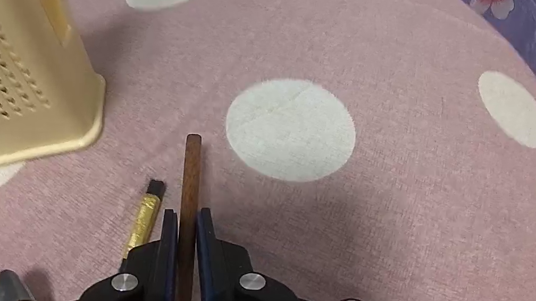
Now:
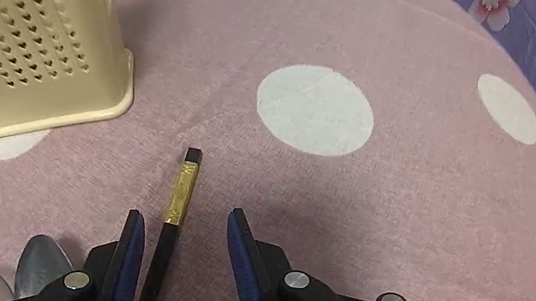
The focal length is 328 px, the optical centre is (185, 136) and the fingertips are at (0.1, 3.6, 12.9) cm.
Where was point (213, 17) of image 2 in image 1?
[189, 34]
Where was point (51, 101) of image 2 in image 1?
[21, 135]
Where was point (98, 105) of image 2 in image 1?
[65, 137]
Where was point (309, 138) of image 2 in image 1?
[281, 162]
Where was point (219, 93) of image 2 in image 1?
[187, 117]
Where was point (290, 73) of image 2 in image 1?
[264, 90]
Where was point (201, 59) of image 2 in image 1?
[172, 81]
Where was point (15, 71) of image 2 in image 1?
out of view
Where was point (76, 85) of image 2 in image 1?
[40, 119]
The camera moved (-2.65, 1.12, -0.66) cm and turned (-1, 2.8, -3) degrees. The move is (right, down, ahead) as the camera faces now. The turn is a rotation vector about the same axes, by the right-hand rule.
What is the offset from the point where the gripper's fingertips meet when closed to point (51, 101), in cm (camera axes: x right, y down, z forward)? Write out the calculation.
In image 1: (21, 135)
Lens distortion: too large to triangulate
Estimated depth ≈ 17.2 cm
Right of the camera ≈ -7.5 cm
Down from the camera ≈ -1.9 cm
From the fingertips = (right, down, depth) - fingertips = (-7.5, -1.9, 17.2) - (0.1, 3.6, 12.9) = (-7.6, -5.5, 4.3) cm
If I closed now, would that point be between the fingertips? no
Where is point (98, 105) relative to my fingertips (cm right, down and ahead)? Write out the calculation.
In image 1: (65, 137)
Lens distortion: small
Without the rotation = (65, 137) rotated by (1, -2.8, 3) degrees = (47, 124)
Parallax in x = 47 - 98 = -51 px
Pixels from centre = 47 - 185 = -138 px
Depth = (focal length × move right - pixels from centre × move ahead) / parallax = (328 × (-2.65) - (-138) × (-0.66)) / (-51) = (-869.2 - 91.08) / (-51) = -960.28 / (-51) = 18.8 cm
Right of the camera ≈ -5.2 cm
Down from the camera ≈ -1.8 cm
From the fingertips = (right, down, depth) - fingertips = (-5.2, -1.8, 18.8) - (0.1, 3.6, 12.9) = (-5.3, -5.4, 5.9) cm
If I closed now, would that point be between the fingertips? no
